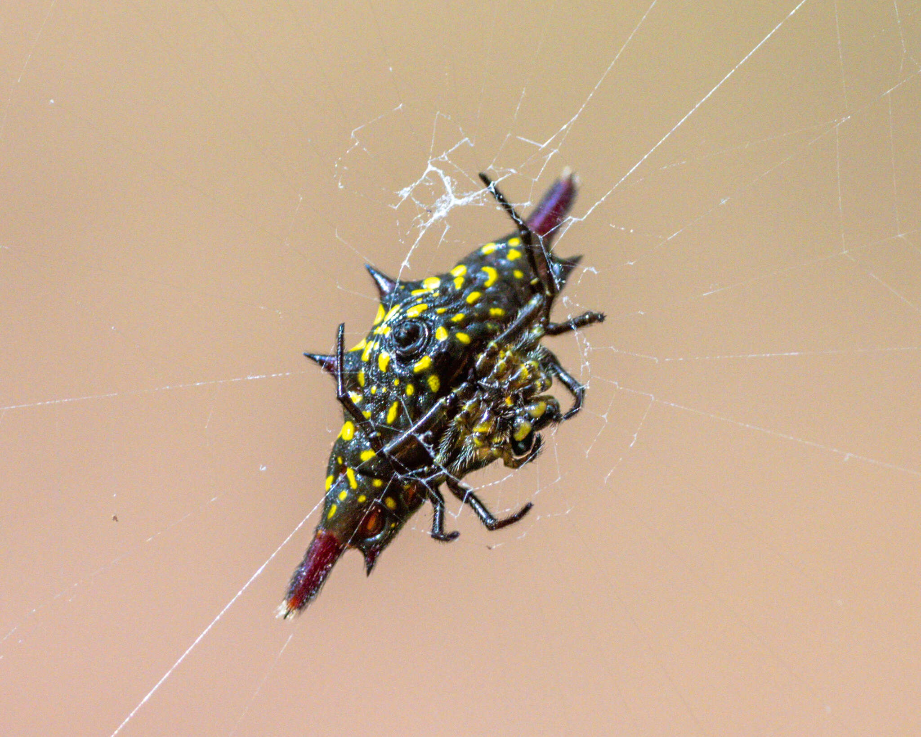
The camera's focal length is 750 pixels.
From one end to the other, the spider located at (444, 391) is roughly 0.014 m.
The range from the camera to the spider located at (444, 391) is 0.020 m.
